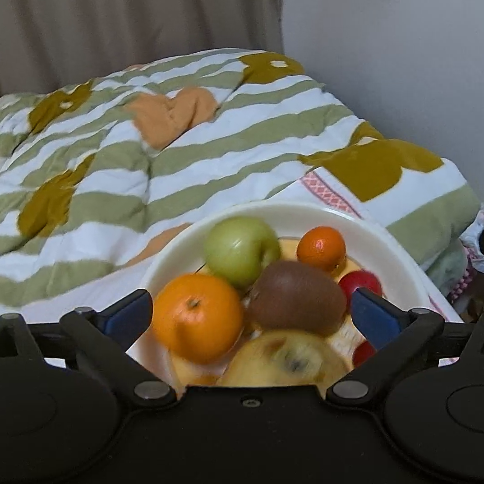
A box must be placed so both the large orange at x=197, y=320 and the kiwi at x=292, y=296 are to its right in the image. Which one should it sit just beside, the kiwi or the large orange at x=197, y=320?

the large orange

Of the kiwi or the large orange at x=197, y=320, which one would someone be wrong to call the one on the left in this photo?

the kiwi

